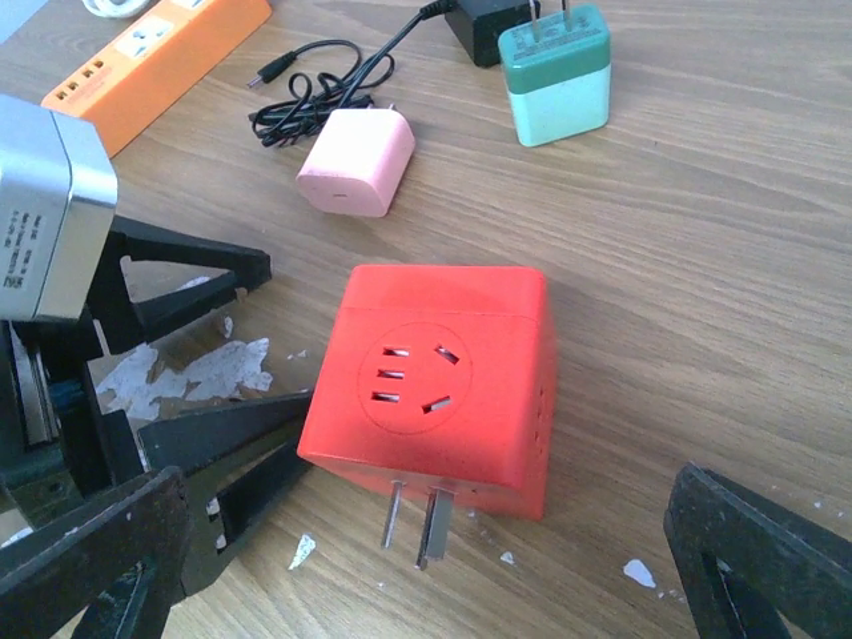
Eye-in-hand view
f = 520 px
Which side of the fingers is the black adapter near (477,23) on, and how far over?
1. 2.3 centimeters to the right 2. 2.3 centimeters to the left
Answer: 1
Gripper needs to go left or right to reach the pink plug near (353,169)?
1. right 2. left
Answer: 2
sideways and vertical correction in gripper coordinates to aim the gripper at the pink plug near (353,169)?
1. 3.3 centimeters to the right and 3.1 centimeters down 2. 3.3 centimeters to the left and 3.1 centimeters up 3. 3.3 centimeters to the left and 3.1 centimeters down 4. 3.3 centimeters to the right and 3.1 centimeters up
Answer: 2
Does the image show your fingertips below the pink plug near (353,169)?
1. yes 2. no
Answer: 1
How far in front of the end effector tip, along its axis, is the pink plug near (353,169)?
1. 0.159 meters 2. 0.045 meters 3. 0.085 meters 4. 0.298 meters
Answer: 1
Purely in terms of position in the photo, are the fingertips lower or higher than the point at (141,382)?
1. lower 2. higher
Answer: 1
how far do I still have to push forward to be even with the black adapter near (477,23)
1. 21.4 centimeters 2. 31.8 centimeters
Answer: 1
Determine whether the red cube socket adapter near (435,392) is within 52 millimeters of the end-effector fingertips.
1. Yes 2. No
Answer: 1
